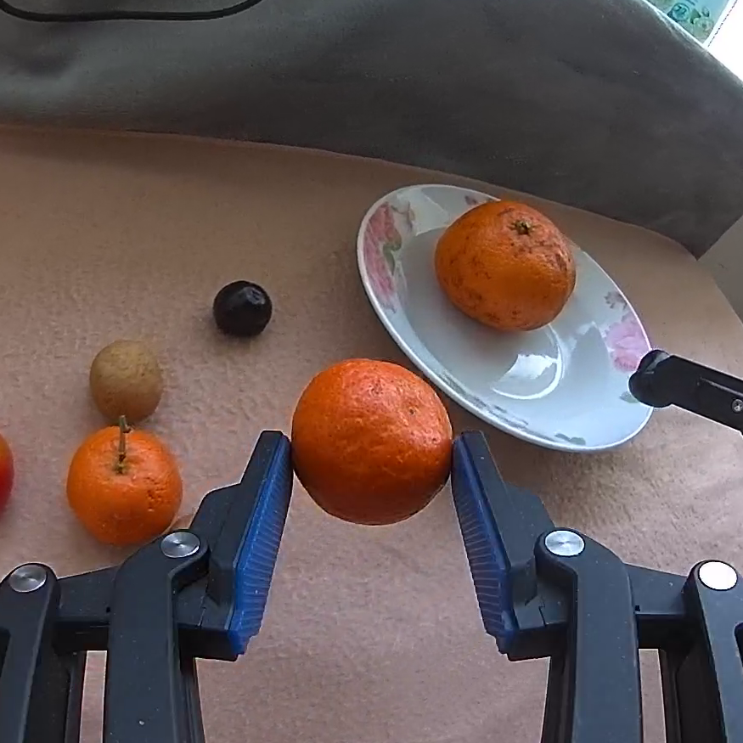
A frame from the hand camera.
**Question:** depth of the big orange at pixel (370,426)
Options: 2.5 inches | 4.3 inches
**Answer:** 4.3 inches

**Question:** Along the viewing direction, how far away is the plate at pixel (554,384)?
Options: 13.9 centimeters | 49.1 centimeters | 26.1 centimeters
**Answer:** 26.1 centimeters

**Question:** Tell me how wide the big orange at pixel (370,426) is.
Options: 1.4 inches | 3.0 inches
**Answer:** 1.4 inches

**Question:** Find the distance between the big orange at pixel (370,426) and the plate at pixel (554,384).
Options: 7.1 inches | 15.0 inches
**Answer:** 7.1 inches

